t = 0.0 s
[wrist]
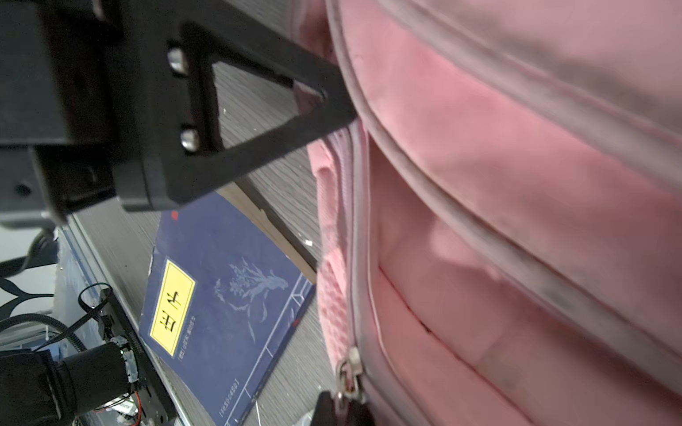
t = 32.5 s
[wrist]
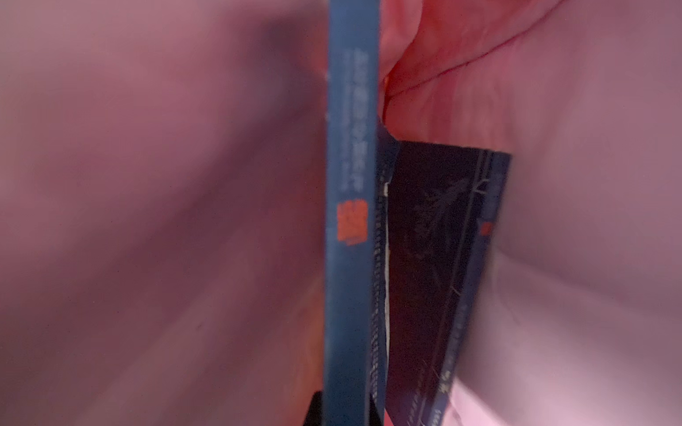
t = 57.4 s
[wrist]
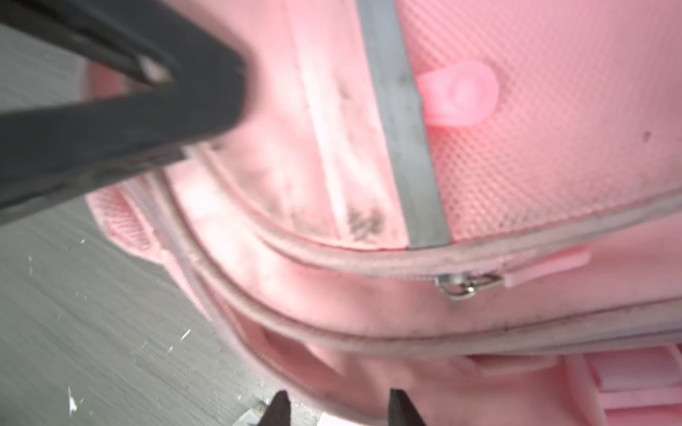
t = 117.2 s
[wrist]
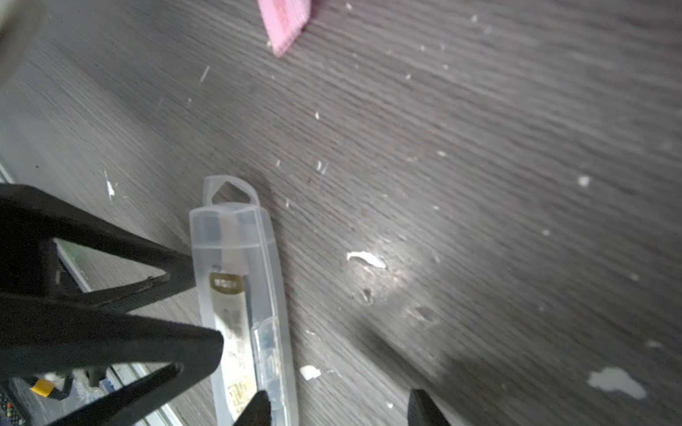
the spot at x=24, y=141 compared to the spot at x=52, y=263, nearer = the spot at x=52, y=263
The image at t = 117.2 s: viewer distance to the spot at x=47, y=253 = 124 mm
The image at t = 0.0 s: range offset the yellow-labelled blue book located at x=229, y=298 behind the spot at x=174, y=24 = 129 mm
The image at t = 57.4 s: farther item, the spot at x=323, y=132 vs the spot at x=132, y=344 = the spot at x=132, y=344
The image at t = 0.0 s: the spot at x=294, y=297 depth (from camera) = 186 mm
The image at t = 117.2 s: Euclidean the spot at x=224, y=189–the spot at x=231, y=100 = 39 mm
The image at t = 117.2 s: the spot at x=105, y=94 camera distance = 200 mm
